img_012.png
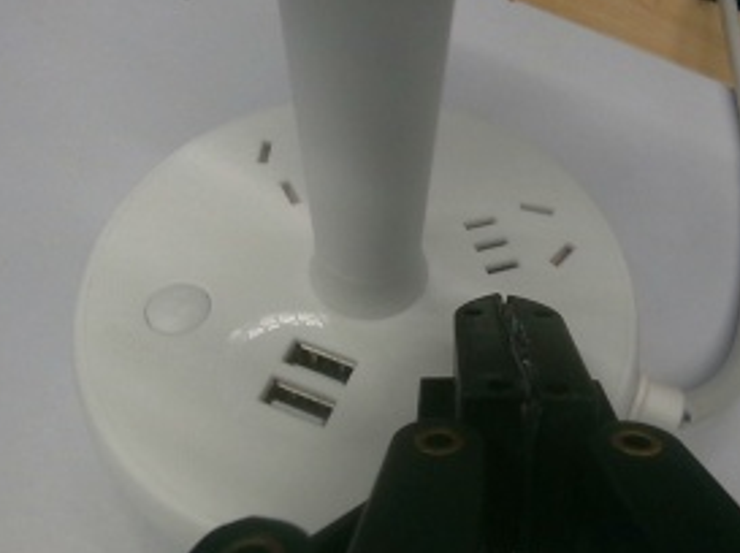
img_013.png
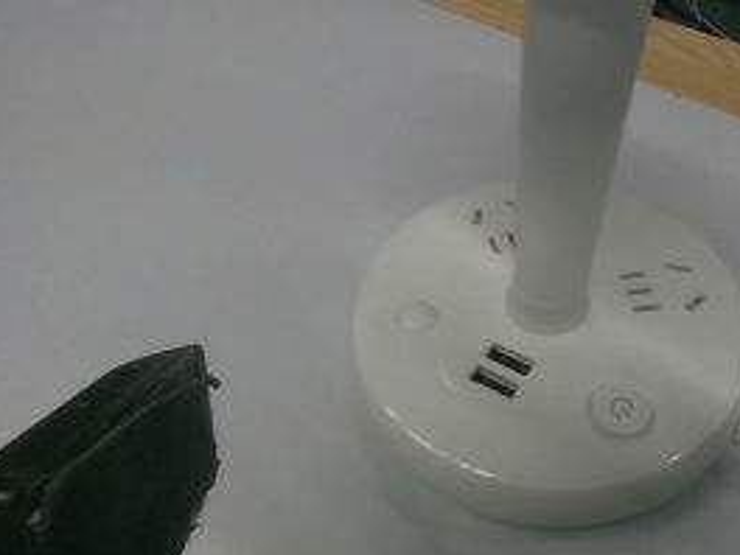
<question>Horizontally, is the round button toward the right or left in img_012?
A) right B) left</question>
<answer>B)</answer>
